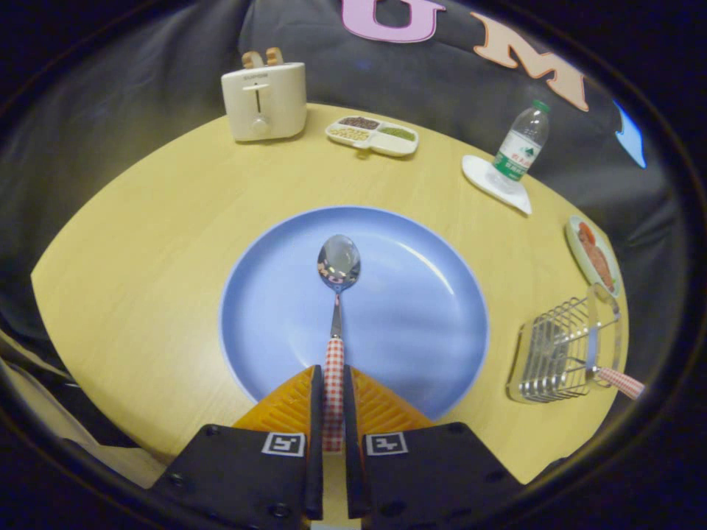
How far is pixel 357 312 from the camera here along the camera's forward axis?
0.20 m

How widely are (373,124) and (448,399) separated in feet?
1.67

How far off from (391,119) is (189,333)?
0.62 meters

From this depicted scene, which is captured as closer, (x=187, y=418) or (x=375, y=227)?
(x=187, y=418)

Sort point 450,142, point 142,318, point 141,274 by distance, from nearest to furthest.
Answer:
point 142,318
point 141,274
point 450,142

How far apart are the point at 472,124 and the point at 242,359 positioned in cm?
71.8

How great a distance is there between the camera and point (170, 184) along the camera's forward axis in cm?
28.3

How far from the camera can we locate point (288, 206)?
0.27 meters

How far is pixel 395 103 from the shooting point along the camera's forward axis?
0.51 meters

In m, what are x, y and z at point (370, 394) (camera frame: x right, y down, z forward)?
(0.010, 0.076, 0.107)

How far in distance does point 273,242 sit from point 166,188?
261mm

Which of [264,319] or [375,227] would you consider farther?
[375,227]

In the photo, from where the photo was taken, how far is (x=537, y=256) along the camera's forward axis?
0.28m

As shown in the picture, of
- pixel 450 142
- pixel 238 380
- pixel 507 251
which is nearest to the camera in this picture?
pixel 238 380

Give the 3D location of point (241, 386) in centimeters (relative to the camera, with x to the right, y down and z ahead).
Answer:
(-7.1, 9.0, 12.5)

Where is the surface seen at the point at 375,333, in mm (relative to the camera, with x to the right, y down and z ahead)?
(19, 64, 190)

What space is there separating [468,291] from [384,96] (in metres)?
0.63

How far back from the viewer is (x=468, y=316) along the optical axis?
0.19 m

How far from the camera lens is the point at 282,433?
0.06 metres

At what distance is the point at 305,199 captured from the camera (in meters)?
0.28

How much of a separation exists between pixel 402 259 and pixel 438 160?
27.2cm

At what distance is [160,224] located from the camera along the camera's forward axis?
0.24m
